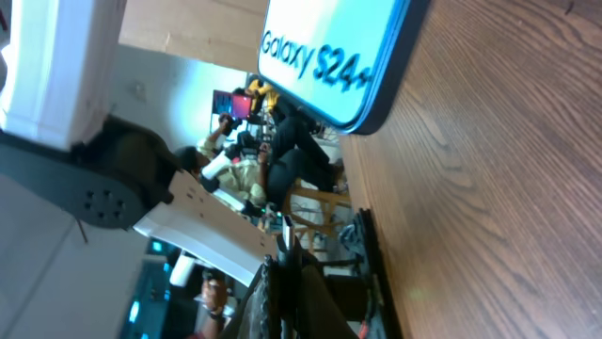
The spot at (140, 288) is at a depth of 397.2 cm.
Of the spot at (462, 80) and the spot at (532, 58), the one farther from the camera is the spot at (462, 80).
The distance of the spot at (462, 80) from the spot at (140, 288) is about 458.0 cm.
